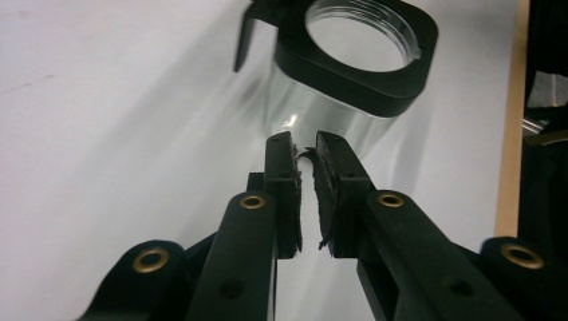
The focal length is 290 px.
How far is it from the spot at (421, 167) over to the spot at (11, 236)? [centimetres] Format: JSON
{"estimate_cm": 25}
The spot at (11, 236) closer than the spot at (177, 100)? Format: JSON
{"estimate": true}
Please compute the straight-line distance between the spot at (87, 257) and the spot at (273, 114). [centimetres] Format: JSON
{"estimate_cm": 13}
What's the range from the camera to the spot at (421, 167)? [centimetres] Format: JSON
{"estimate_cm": 21}
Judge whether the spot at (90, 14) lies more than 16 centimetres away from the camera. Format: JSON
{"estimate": true}
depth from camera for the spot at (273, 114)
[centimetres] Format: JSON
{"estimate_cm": 20}
